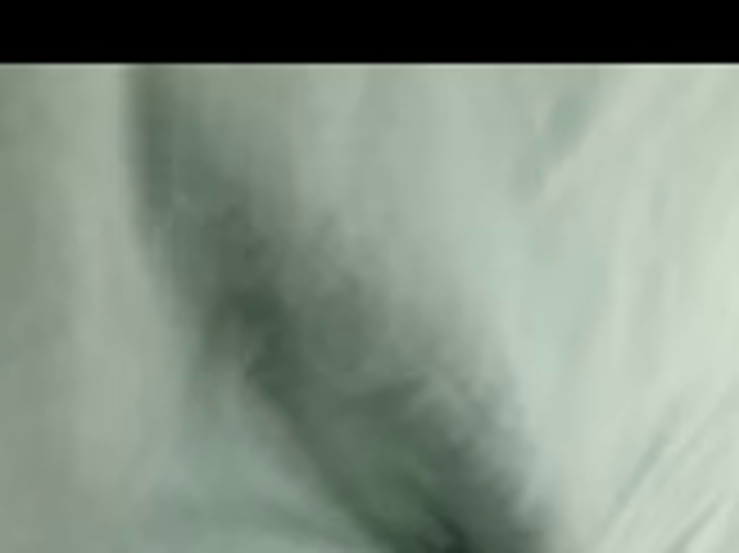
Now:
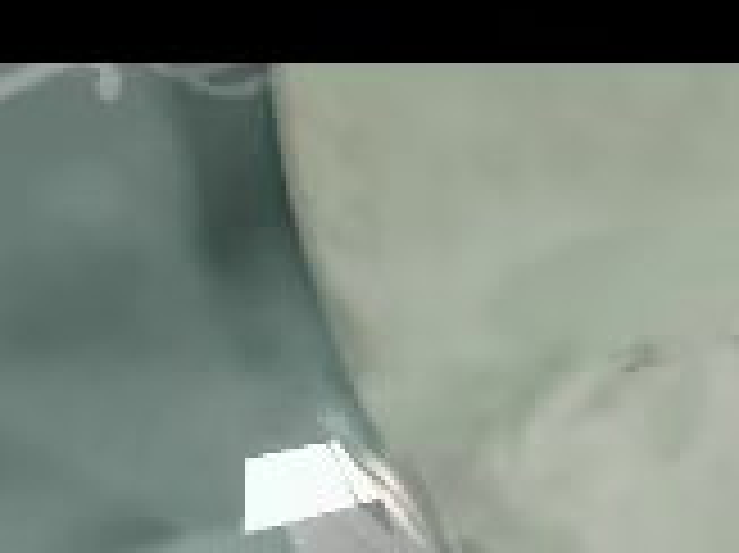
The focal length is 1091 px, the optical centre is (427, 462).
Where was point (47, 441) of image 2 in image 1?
out of view
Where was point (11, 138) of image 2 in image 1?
out of view
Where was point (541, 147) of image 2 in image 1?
out of view
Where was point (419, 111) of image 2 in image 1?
out of view
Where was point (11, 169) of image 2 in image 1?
out of view
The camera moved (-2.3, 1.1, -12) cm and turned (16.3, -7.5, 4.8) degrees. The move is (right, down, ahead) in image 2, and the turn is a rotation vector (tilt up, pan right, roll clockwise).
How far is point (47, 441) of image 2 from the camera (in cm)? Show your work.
In image 1: out of view, so can't triangulate
Depth ≈ 15.5 cm
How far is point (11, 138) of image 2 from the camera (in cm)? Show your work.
In image 1: out of view, so can't triangulate
Depth ≈ 13.5 cm
